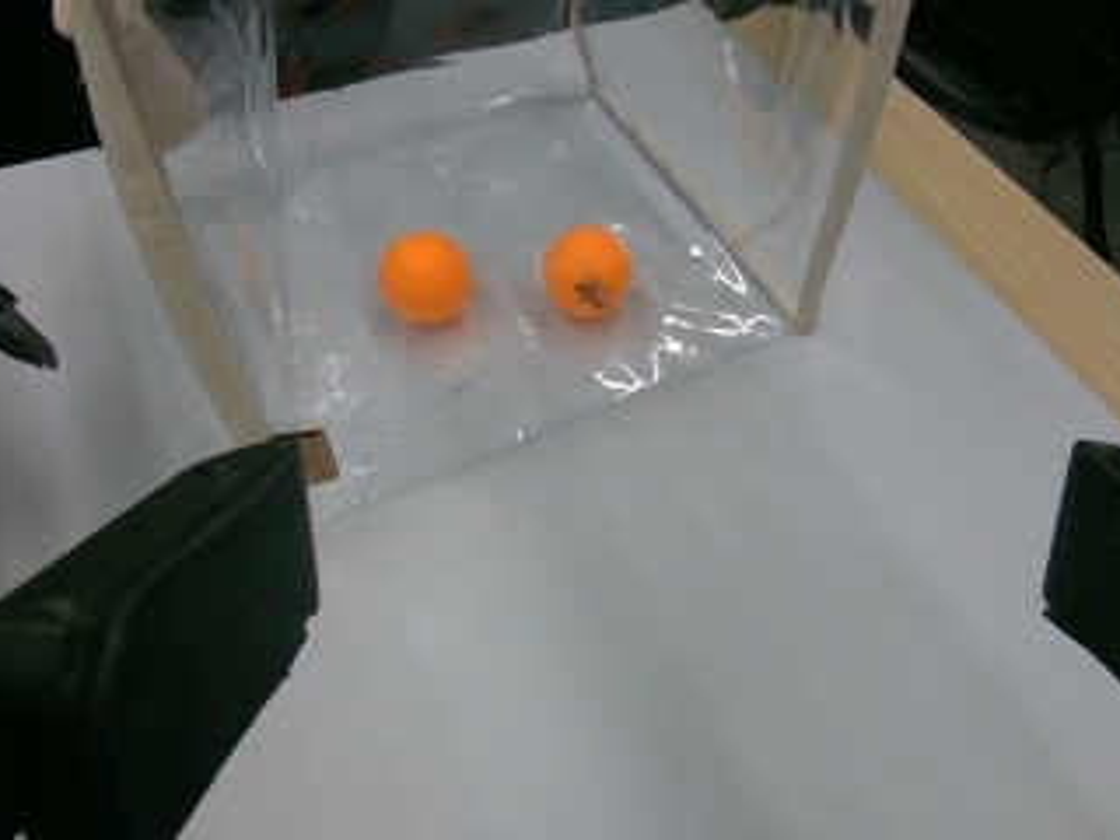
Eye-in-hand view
What width must the gripper clear to close on one of the balls? Round it.
About 4 cm, judging by the image.
